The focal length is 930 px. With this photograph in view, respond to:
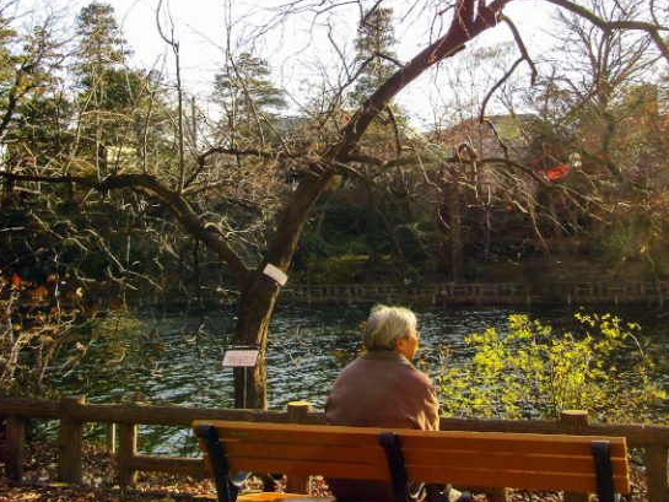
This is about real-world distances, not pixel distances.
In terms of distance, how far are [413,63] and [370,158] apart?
1031mm

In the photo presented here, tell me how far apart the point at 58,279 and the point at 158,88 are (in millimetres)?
3164

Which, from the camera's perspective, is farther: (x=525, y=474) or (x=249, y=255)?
(x=249, y=255)

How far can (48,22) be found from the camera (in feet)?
67.8

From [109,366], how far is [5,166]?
248 inches

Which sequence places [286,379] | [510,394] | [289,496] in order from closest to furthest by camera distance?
[289,496]
[510,394]
[286,379]

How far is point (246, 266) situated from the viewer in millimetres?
8849

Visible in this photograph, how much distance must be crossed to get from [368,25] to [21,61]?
518 inches

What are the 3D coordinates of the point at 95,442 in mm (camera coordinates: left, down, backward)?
(3303, 2637, -12814)

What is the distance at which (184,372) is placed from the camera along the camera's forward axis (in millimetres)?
18768

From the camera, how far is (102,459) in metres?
9.88

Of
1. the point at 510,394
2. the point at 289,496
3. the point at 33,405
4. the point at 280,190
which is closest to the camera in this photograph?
the point at 289,496

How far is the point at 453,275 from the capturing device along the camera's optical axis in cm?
3923

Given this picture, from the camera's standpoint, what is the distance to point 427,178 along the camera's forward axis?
8.53 metres

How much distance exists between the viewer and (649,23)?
7013 mm

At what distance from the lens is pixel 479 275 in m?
42.3

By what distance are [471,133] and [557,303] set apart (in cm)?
3004

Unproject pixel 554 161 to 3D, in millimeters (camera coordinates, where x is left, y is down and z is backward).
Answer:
(-2362, -967, -10047)

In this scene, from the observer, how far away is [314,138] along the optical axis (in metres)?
8.53

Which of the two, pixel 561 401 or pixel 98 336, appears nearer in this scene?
pixel 561 401

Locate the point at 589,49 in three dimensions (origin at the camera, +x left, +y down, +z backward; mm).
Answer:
(-2409, -1903, -8787)

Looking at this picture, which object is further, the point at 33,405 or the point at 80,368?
the point at 80,368

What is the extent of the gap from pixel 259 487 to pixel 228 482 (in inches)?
120
